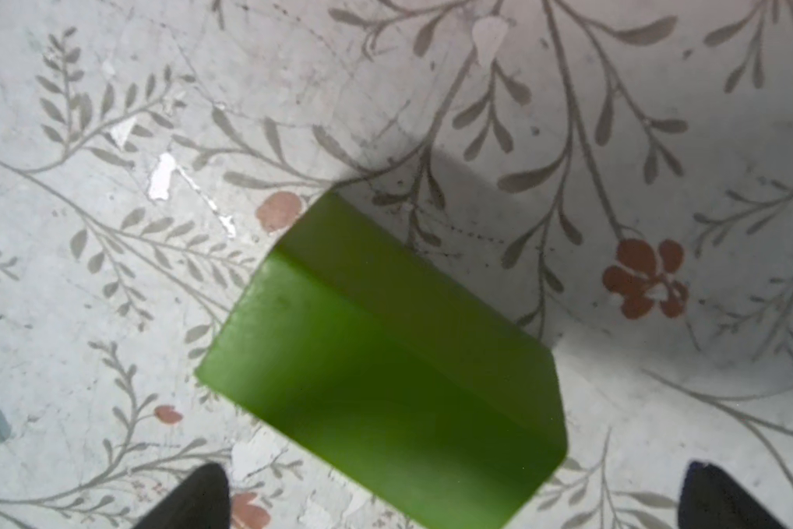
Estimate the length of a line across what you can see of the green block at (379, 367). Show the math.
Real span ≈ 5.9 cm
Endpoints: (255, 274), (540, 488)
Span in pixels = sqrt((540 - 255)^2 + (488 - 274)^2) = 356 px
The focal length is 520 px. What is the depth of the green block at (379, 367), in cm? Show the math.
Depth = focal length * real span / span in pixels = 520 * 5.9 / 356 = 8.6 cm
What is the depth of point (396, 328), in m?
0.087
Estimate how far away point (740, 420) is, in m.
0.120
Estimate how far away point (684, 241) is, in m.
0.109
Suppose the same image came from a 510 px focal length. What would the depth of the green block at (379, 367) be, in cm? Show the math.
Depth = focal length * real span / span in pixels = 510 * 5.9 / 356 = 8.5 cm
